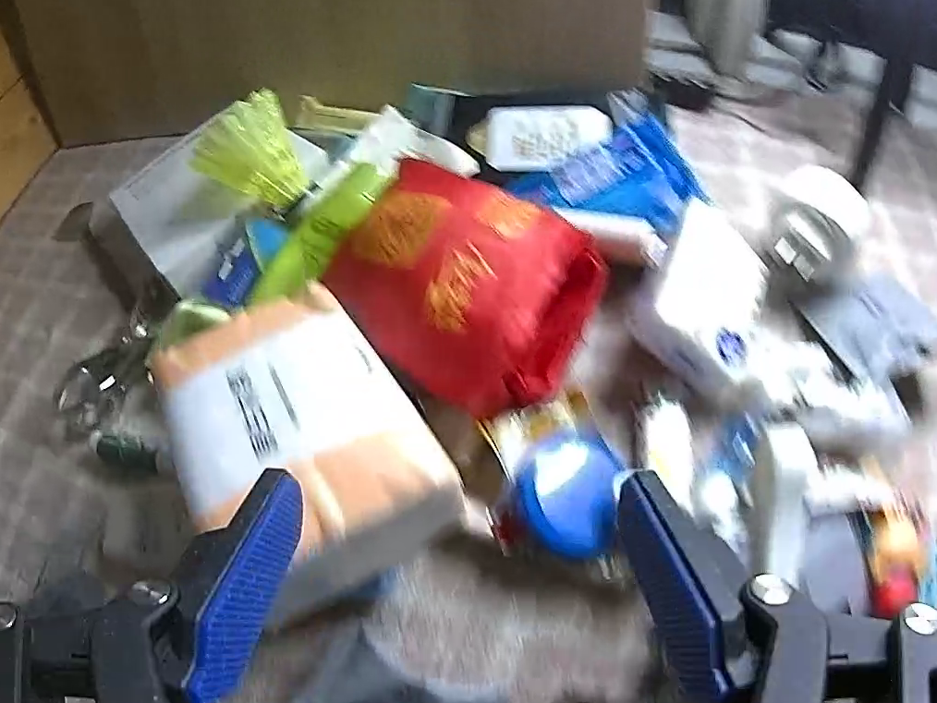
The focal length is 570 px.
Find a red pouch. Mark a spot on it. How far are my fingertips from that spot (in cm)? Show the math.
Where the fingertips would meet: at (463, 485), depth ~ 12.9 cm
Red pouch: at (468, 284), depth ~ 22.6 cm
Forward = object depth - fingertip depth = 22.6 - 12.9 = 9.7 cm
Right of the fingertips ~ 0.3 cm
Down from the fingertips ~ -5.4 cm
Total distance = sqrt(forward**2 + right**2 + down**2) = sqrt(9.7**2 + 0.3**2 + (-5.4)**2) = 11.1 cm
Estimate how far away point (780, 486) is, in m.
0.143
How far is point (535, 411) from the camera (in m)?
0.231
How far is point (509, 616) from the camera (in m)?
0.201
